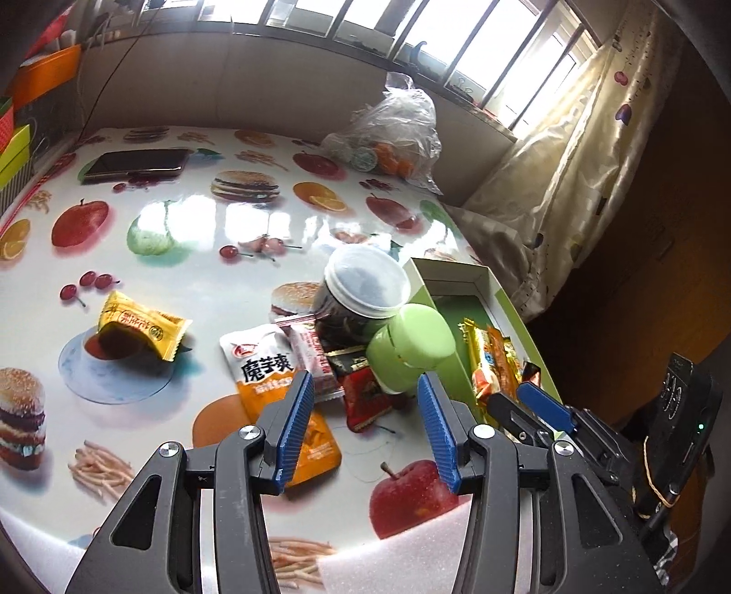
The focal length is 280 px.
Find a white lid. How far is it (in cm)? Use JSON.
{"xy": [364, 277], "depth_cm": 21.3}
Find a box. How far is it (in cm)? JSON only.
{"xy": [458, 289], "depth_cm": 35.7}
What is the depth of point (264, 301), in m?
0.235
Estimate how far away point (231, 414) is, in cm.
16.9
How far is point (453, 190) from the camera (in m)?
0.729
